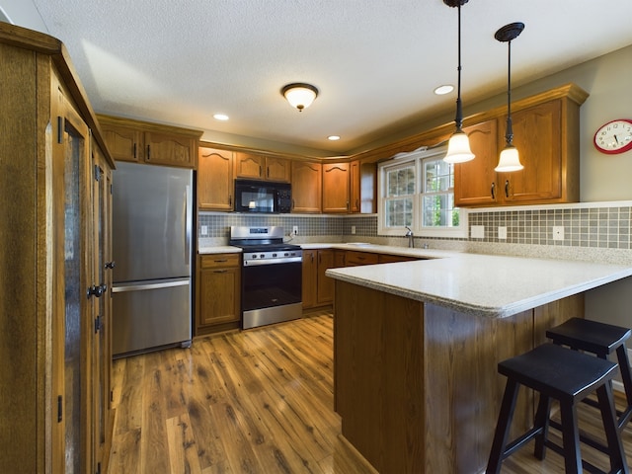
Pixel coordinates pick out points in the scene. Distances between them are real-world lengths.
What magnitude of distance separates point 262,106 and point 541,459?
3349mm

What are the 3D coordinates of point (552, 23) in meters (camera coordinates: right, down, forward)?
(1.44, -1.30, 1.77)

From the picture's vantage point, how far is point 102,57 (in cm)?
213

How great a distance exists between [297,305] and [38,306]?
10.6 ft

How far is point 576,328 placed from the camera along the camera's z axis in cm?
158

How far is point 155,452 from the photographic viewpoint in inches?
60.5

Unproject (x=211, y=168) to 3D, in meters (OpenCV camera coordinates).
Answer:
(-1.23, -0.81, 3.43)

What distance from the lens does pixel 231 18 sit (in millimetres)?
1730

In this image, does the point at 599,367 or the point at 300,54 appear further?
the point at 300,54

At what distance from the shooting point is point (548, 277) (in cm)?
145

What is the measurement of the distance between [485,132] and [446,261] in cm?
126

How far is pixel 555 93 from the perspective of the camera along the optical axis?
209 centimetres

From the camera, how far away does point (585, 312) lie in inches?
86.8

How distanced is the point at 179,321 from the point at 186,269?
20.3 inches

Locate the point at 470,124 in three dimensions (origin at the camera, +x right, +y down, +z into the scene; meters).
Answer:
(1.41, -1.02, 2.65)

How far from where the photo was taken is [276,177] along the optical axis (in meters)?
3.88

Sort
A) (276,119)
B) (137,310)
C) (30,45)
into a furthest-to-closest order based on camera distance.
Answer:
(276,119) > (137,310) > (30,45)

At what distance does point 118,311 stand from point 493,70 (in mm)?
3761

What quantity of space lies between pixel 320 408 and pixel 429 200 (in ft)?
8.62

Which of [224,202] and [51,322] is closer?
[51,322]

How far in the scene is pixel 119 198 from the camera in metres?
2.56

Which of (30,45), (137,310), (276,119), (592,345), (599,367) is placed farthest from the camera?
(276,119)

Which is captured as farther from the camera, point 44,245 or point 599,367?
point 599,367
